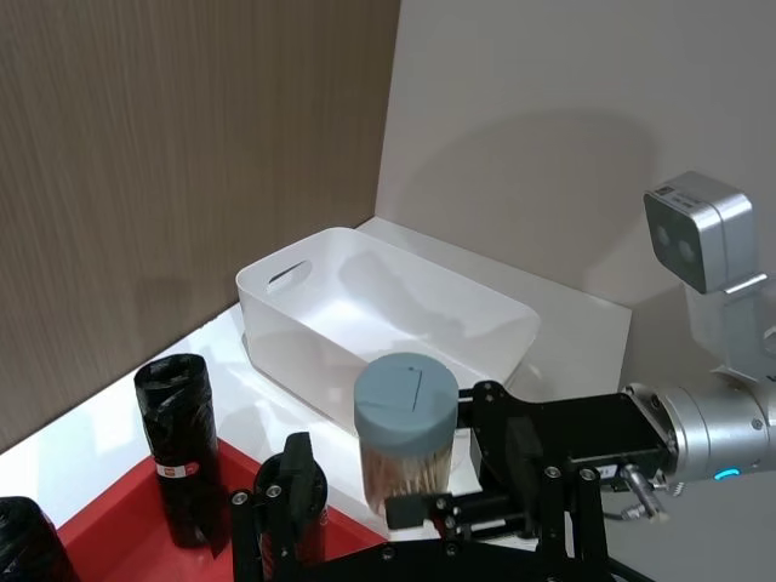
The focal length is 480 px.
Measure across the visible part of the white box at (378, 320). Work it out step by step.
Real size ≈ 21.6 cm
Edge pixels: (335, 419), (409, 253)
Size in the image = √((409 - 335)² + (419 - 253)²) = 182 px
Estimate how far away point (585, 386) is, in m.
0.592
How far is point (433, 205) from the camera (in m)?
0.847
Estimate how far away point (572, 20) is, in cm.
63.1
